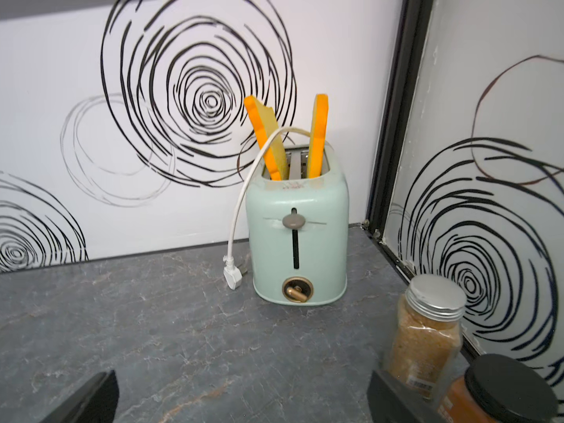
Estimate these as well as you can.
what's the in-plane offset to the black-lidded jar located at (x=501, y=410) from the tool tip's line
(Unit: centimeters) Right: 16 cm and down: 8 cm
I need the approach-axis distance from the fingertips to the black-lidded jar located at (x=501, y=410). (Unit: centimeters) Approximately 4 cm
Say how far the tool tip is from the silver-lidded jar located at (x=424, y=338). (Unit: centimeters) Approximately 21 cm
